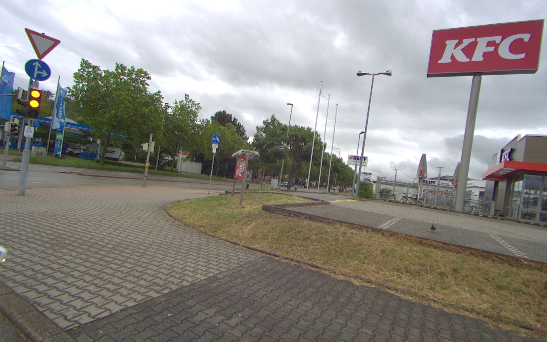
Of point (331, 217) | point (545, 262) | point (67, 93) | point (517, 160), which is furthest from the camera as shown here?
point (67, 93)

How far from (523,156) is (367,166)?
2414cm

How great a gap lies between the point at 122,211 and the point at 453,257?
301 inches

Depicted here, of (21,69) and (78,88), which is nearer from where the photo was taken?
(21,69)

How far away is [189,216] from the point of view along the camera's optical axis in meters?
7.71

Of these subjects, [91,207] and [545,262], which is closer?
[545,262]

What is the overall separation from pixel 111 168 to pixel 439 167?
1412 inches

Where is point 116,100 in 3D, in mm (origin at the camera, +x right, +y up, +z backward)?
(-17038, 7406, -31291)

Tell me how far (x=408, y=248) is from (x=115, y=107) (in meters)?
33.5

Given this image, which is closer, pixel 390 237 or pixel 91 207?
pixel 390 237

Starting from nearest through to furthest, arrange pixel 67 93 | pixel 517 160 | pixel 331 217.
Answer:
pixel 331 217 < pixel 517 160 < pixel 67 93

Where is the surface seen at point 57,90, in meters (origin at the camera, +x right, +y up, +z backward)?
(-27.32, 9.80, -36.44)

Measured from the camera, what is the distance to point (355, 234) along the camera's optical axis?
5.51 m

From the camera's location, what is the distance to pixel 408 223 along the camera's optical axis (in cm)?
819

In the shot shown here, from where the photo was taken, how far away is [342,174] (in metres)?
63.5

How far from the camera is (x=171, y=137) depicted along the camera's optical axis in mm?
44208

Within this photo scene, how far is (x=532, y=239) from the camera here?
8.47 meters

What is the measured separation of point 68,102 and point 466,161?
127ft

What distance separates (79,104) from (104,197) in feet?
99.5

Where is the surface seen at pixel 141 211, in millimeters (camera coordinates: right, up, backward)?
(-3675, -1089, -7938)

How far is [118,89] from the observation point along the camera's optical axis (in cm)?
3337

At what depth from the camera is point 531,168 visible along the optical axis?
16814mm

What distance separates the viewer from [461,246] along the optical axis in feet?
15.9
